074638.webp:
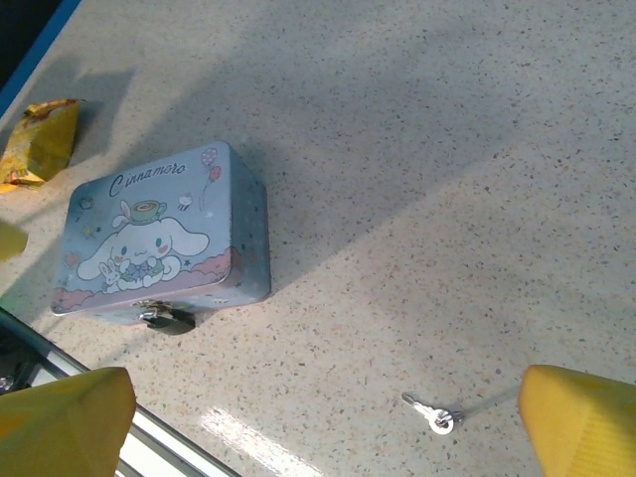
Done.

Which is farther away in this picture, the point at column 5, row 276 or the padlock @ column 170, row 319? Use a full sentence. Of the pair the point at column 5, row 276 and the padlock @ column 170, row 319, the one farther out is the point at column 5, row 276.
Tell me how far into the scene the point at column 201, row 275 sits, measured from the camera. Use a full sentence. Relative to the camera, the point at column 201, row 275 sits at a depth of 28.9 cm.
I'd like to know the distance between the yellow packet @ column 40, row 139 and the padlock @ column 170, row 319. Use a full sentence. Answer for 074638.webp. In the real scene, the yellow packet @ column 40, row 139 and the padlock @ column 170, row 319 are separated by 32.4 cm, point to point.
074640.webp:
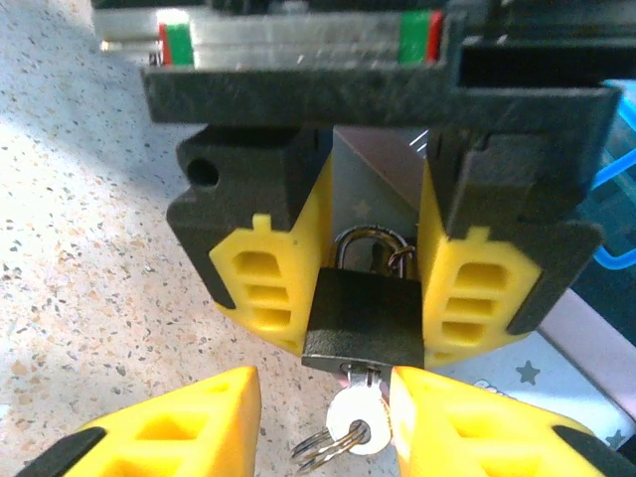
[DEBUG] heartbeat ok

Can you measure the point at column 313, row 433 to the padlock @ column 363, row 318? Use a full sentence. The point at column 313, row 433 and the padlock @ column 363, row 318 are 12.8 cm apart.
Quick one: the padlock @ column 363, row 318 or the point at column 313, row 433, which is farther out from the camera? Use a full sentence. Between the point at column 313, row 433 and the padlock @ column 363, row 318, the more distant from the lens is the point at column 313, row 433.
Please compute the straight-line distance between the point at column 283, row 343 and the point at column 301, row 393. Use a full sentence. Taking depth into account, the point at column 283, row 343 and the point at column 301, row 393 are 11.7 cm apart.
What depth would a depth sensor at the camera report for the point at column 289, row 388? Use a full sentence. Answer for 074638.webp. The point at column 289, row 388 appears at a camera distance of 31.6 cm.
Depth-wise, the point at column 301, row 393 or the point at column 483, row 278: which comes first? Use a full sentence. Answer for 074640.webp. Of the point at column 301, row 393 and the point at column 483, row 278, the shallower in depth is the point at column 483, row 278.
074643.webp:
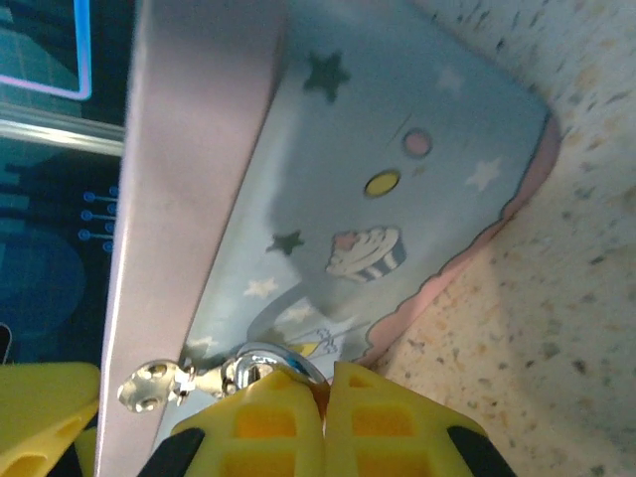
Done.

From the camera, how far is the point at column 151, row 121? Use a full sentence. The z-distance from the camera to the point at column 151, row 121 is 5.0 cm.
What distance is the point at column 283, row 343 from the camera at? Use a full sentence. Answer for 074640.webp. The point at column 283, row 343 has a depth from the camera of 10.8 cm.
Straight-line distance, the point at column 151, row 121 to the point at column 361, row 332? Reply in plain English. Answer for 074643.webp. Straight-line distance, the point at column 151, row 121 to the point at column 361, row 332: 7.4 cm.
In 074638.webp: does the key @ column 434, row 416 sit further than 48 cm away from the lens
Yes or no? no
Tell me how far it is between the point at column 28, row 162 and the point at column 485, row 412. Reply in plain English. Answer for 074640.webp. Straight-line distance, the point at column 28, row 162 to the point at column 485, row 412: 20.4 cm.
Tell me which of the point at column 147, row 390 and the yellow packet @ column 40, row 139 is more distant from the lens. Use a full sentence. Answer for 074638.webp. Between the point at column 147, row 390 and the yellow packet @ column 40, row 139, the object deeper in the scene is the yellow packet @ column 40, row 139.
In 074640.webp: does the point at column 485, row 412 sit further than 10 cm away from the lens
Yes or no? no
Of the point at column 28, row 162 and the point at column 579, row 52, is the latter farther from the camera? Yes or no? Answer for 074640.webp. no
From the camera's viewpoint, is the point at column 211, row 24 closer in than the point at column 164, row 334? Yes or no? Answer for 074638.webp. no
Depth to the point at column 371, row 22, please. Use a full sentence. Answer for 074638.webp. Measured from the camera, the point at column 371, row 22 is 42.4 cm away.
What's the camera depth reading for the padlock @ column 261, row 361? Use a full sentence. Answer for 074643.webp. The padlock @ column 261, row 361 appears at a camera distance of 8.9 cm.
